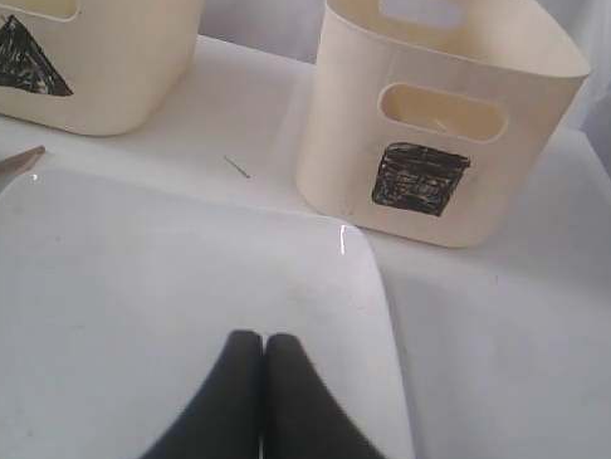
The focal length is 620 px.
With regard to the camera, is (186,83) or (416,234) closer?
(416,234)

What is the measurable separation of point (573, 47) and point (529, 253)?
0.413 ft

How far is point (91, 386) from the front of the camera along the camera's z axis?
0.248m

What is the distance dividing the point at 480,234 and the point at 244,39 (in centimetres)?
32.9

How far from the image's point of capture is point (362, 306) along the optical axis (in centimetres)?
31.0

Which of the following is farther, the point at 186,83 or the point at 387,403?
the point at 186,83

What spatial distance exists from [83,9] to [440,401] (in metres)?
0.272

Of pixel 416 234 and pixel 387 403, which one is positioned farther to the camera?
pixel 416 234

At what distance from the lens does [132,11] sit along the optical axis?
1.115 ft

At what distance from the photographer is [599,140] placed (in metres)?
0.591

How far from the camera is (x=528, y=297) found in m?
0.361

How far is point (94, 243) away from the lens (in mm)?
308

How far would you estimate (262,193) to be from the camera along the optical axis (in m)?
0.386

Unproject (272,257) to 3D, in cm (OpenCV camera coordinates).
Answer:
(-1.8, 1.5, 33.0)

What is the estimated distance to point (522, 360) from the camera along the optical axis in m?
0.319

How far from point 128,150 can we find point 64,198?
0.086 m

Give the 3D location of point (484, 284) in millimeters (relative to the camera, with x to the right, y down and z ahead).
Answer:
(101, 31, 361)
